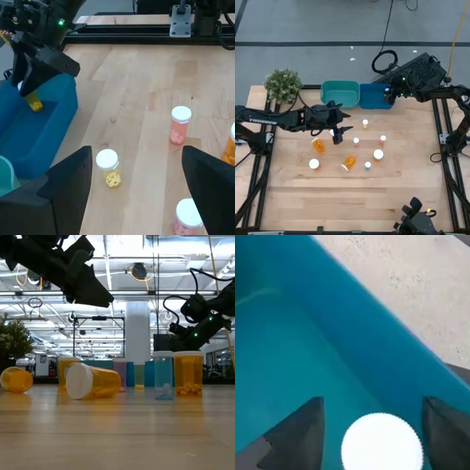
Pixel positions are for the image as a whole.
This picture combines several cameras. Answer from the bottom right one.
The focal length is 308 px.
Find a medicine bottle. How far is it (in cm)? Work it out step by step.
Pixel: (381, 455)
Edge pixels: (341, 464), (422, 450)
Apparent size = sqrt((422 - 341)^2 + (464 - 450)^2) = 82 px
Physical size ≈ 2.5 cm
Distance from the camera = focal length * physical size / apparent size = 308 * 2.5 / 82 = 9.4 cm
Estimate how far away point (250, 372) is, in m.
0.181
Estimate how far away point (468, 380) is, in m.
0.478
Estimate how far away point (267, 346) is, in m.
0.190
